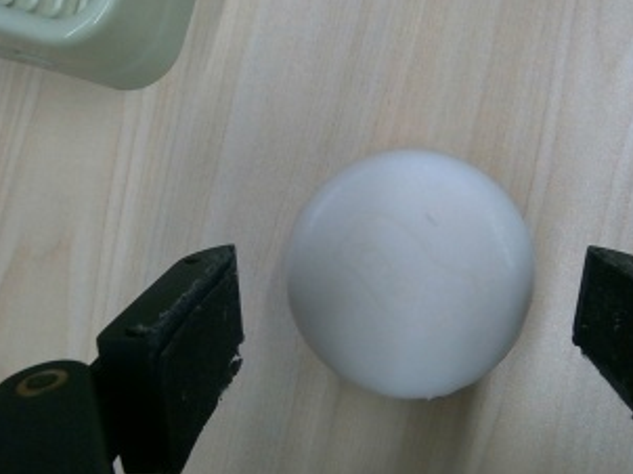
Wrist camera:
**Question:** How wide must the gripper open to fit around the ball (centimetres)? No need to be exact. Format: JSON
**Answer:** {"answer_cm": 6}

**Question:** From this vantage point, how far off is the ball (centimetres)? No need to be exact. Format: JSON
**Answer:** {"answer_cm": 11}

